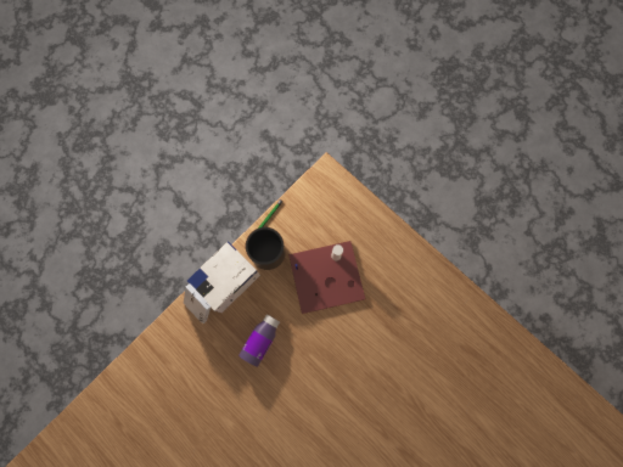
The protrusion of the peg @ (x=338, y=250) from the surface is 62 millimeters.
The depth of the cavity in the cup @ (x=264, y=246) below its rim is 63 millimeters.
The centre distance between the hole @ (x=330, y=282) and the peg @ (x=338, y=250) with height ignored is 56 millimeters.
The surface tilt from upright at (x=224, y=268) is 90°.
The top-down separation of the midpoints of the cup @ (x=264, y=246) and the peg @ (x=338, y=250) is 140 millimeters.
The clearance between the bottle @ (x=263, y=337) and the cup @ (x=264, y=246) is 90 millimeters.
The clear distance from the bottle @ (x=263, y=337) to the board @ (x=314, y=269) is 46 millimeters.
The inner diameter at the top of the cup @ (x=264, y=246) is 65 millimeters.
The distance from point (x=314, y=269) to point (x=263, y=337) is 169 millimeters.
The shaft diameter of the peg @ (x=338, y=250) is 20 millimeters.
